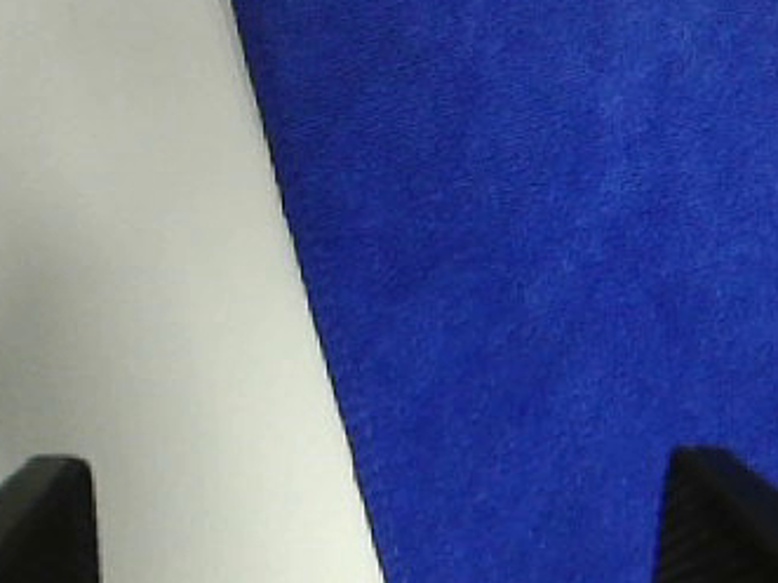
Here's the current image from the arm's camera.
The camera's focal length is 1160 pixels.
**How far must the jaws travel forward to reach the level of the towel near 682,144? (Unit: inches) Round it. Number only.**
7

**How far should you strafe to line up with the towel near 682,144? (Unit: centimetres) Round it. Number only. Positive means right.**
+8

